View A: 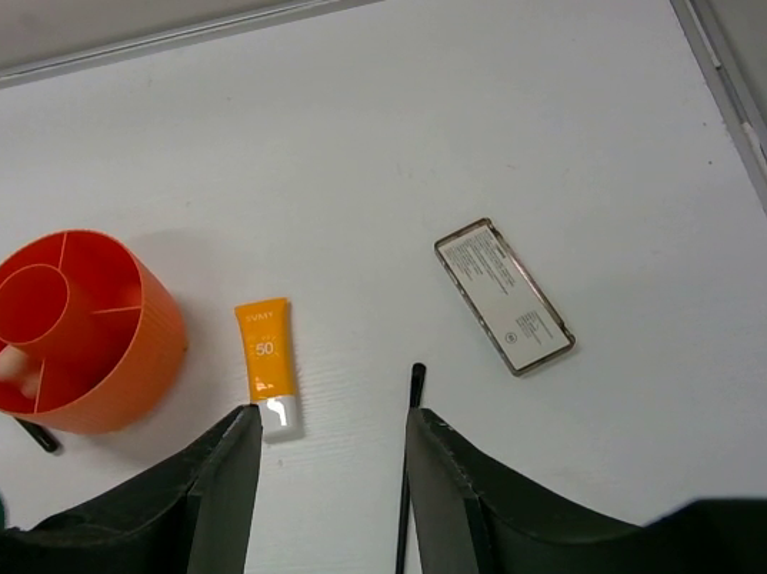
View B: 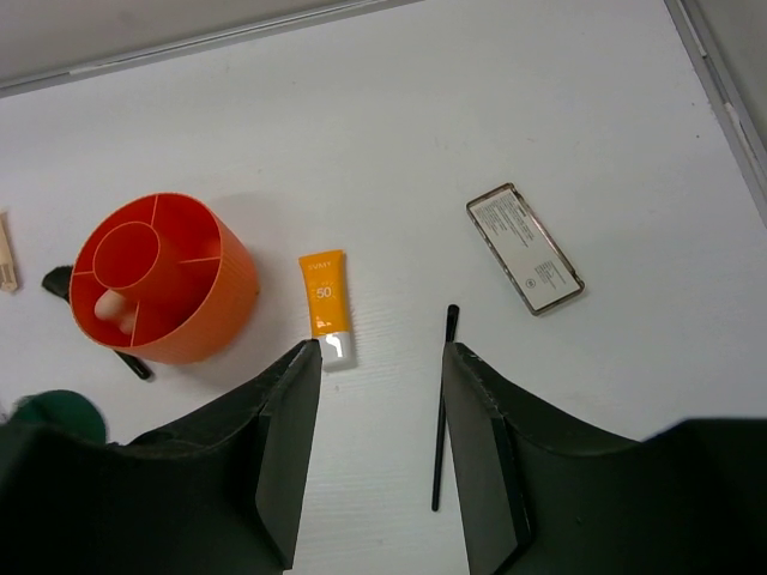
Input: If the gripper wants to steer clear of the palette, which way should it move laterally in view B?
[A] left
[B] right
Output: [A]
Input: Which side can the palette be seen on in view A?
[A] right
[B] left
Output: [A]
